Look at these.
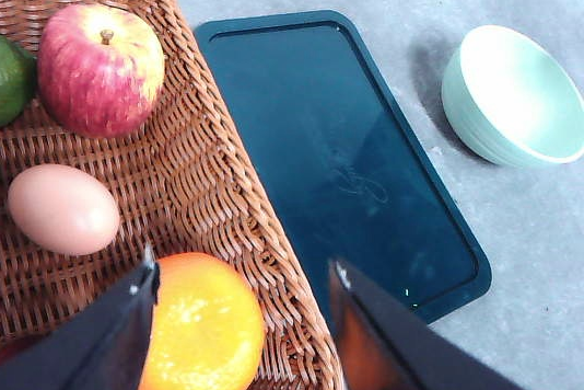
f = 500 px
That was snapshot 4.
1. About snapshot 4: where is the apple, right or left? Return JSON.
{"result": "left"}
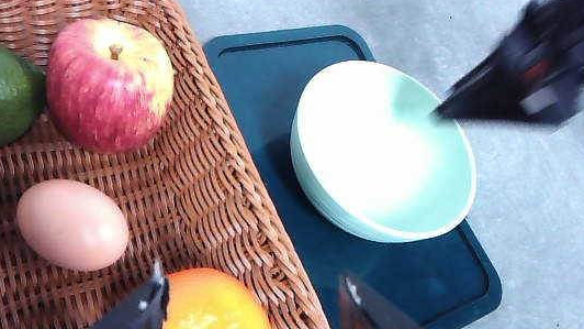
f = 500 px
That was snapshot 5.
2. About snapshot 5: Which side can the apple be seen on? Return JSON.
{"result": "left"}
